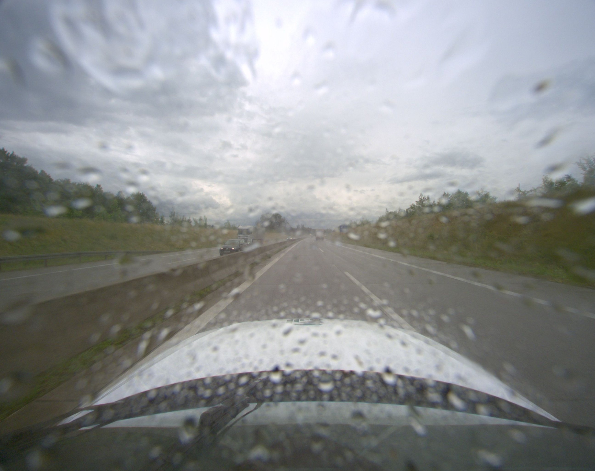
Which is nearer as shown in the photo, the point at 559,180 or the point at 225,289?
the point at 225,289

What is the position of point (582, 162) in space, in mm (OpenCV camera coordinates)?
(21642, -5436, 17167)

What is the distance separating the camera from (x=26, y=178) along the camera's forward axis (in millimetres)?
44452

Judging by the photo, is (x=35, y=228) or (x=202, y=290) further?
(x=35, y=228)

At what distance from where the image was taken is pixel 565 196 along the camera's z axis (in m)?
14.8

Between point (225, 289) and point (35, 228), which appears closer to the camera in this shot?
point (225, 289)

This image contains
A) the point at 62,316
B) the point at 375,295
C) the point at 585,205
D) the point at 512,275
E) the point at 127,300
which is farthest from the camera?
the point at 585,205

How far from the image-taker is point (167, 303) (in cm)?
482

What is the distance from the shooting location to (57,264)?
1528cm

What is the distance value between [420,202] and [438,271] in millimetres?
33054

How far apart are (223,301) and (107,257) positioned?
2274cm

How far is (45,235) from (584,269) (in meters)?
34.5

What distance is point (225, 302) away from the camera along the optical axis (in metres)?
5.31

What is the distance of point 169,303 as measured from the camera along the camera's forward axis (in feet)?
15.6

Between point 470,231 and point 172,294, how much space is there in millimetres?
20692

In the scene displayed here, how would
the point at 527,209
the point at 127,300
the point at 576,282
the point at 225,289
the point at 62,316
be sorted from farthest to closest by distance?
1. the point at 527,209
2. the point at 576,282
3. the point at 225,289
4. the point at 127,300
5. the point at 62,316

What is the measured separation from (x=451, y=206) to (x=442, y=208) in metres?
2.49

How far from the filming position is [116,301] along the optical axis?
3642mm

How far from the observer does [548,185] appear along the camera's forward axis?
18.8m

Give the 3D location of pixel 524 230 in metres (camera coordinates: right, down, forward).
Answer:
(14.33, -0.26, 14.29)

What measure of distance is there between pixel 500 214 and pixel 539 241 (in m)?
7.47

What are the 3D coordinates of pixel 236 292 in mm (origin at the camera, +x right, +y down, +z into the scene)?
(-1796, 1585, 6150)

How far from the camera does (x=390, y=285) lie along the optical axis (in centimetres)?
673
